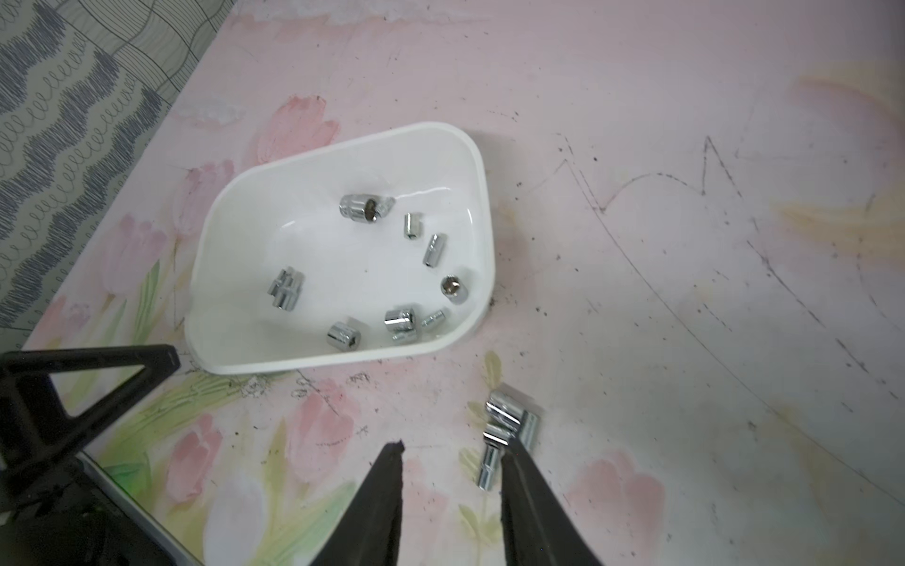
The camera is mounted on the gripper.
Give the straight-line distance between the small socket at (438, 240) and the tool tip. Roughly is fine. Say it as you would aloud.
Twenty-one centimetres
